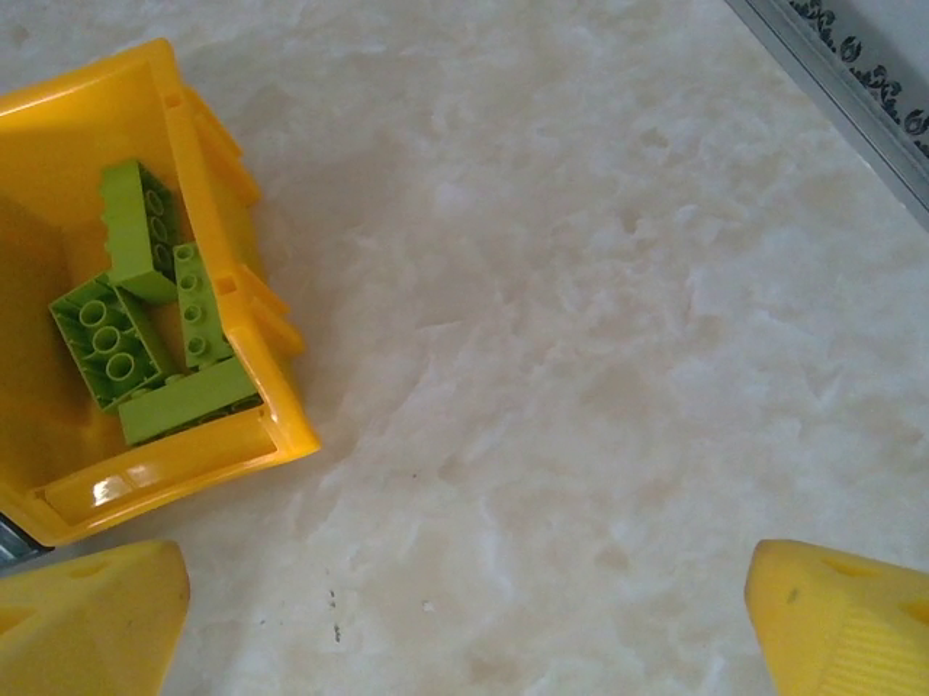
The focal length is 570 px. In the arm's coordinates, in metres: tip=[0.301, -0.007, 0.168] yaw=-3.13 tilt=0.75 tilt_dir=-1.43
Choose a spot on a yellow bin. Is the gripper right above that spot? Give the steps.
Yellow bin: pixel (73, 479)
Spot straight below the gripper: (510, 543)
Offset right in the image ≈ -0.168 m
Offset up in the image ≈ 0.025 m
Image right, in the arm's axes = (cos(yaw), sin(yaw)) = (cos(-3.13), sin(-3.13)) = (-1.000, -0.012)
Image up, in the arm's axes = (-sin(yaw), cos(yaw)) = (0.012, -1.000)
Move = offset right × image right + offset up × image up = -0.168 × (-1.000, -0.012) + 0.025 × (0.012, -1.000) = (0.168, -0.023) m
New position = tip + move = (0.301, -0.007) + (0.168, -0.023) = (0.469, -0.030) m
Distance to move = √(0.168² + (-0.023)²) = 0.170 m
Lined up (within 0.02 m)? 0.170 ≥ 0.02, so no
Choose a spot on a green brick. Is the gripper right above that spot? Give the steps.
Green brick: pixel (221, 390)
Spot straight below the gripper: (510, 543)
Offset right in the image ≈ -0.117 m
Offset up in the image ≈ 0.062 m
Image right, in the arm's axes = (cos(yaw), sin(yaw)) = (cos(-3.13), sin(-3.13)) = (-1.000, -0.012)
Image up, in the arm's axes = (-sin(yaw), cos(yaw)) = (0.012, -1.000)
Move = offset right × image right + offset up × image up = -0.117 × (-1.000, -0.012) + 0.062 × (0.012, -1.000) = (0.118, -0.061) m
New position = tip + move = (0.301, -0.007) + (0.118, -0.061) = (0.419, -0.068) m
Distance to move = √(0.118² + (-0.061)²) = 0.133 m
Lined up (within 0.02 m)? 0.133 ≥ 0.02, so no
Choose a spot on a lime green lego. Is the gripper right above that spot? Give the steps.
Lime green lego: pixel (140, 213)
Spot straight below the gripper: (510, 543)
Offset right in the image ≈ -0.168 m
Offset up in the image ≈ 0.149 m
Image right, in the arm's axes = (cos(yaw), sin(yaw)) = (cos(-3.13), sin(-3.13)) = (-1.000, -0.012)
Image up, in the arm's axes = (-sin(yaw), cos(yaw)) = (0.012, -1.000)
Move = offset right × image right + offset up × image up = -0.168 × (-1.000, -0.012) + 0.149 × (0.012, -1.000) = (0.170, -0.147) m
New position = tip + move = (0.301, -0.007) + (0.170, -0.147) = (0.471, -0.154) m
Distance to move = √(0.170² + (-0.147)²) = 0.225 m
Lined up (within 0.02 m)? 0.225 ≥ 0.02, so no
